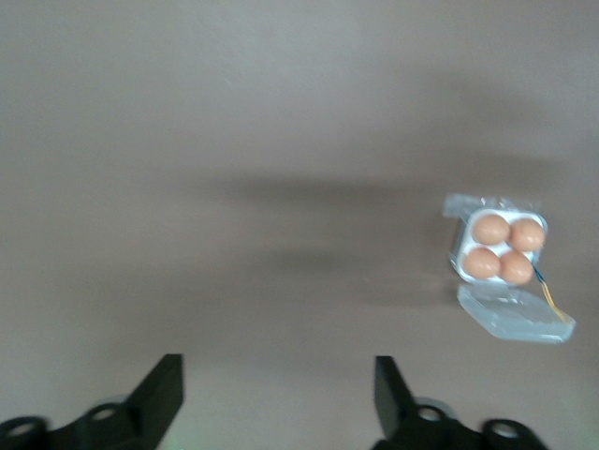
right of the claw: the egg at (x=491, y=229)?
yes
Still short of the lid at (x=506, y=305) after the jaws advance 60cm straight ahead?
no
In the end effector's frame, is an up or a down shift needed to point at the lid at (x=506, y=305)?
down
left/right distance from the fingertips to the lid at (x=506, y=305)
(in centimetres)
right: 26.7cm
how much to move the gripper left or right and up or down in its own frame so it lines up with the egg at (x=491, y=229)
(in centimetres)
right: 24.1cm and up: 3.8cm
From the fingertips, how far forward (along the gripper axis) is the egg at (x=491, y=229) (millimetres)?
~281mm
